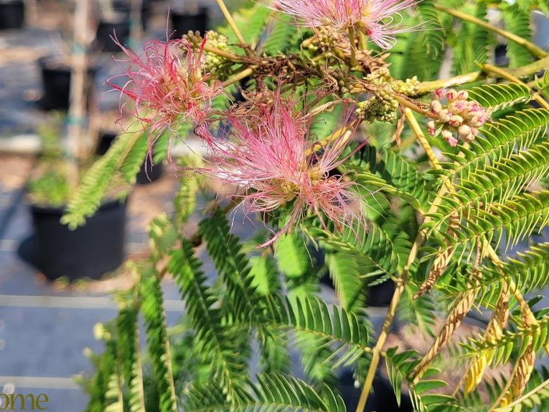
> What's the distance between the flower cluster @ (267, 116) and the green leaflet @ (268, 407)?
A) 20 centimeters B) 11 centimeters
B)
> What's the distance from my viewpoint to the green leaflet @ (268, 407)?
A) 46 centimeters B) 14 centimeters C) 20 centimeters D) 31 centimeters
D)
> What distance is the point at (272, 184) from the camera at?
A) 18 centimeters B) 11 centimeters C) 7 centimeters D) 29 centimeters
D)
> What is the depth value of the flower cluster @ (267, 116)?
A) 15 centimeters B) 29 centimeters
B)
> State how much farther from the camera the point at (446, 39) is than the point at (545, 333).
A) 19 centimeters B) 9 centimeters
B)
> the depth at the point at (435, 119)?
A) 28 centimeters B) 18 centimeters
A)
